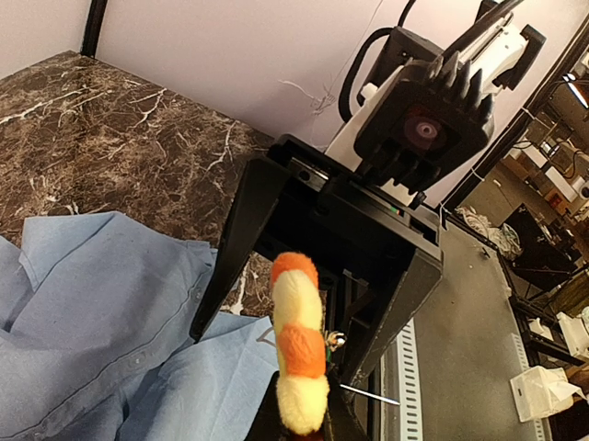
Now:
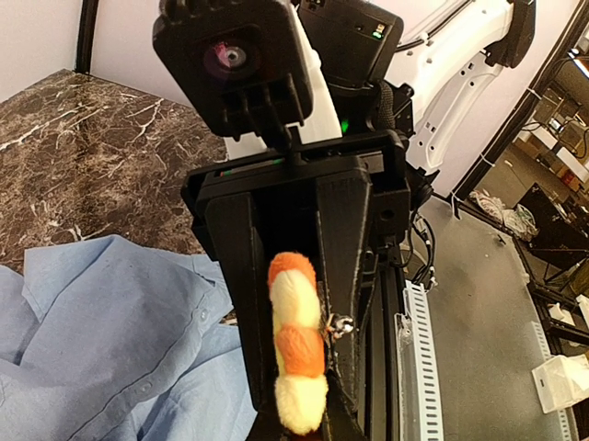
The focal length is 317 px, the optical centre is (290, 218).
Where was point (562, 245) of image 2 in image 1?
[545, 266]
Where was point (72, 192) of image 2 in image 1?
[71, 170]
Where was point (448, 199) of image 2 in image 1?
[436, 210]
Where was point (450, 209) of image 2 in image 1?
[438, 220]
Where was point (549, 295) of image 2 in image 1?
[530, 310]
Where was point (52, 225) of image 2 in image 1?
[50, 200]
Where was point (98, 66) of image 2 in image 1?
[104, 51]
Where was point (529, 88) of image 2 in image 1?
[523, 108]
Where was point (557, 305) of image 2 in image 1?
[537, 320]
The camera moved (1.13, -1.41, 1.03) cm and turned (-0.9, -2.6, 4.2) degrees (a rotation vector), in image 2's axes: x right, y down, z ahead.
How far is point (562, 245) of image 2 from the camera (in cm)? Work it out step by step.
Same point in image 1: (545, 266)
Lens distortion: too large to triangulate
Depth ≈ 250.9 cm
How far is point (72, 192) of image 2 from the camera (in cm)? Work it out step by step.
Same point in image 1: (71, 170)
Lens distortion: too large to triangulate
Depth ≈ 35.7 cm
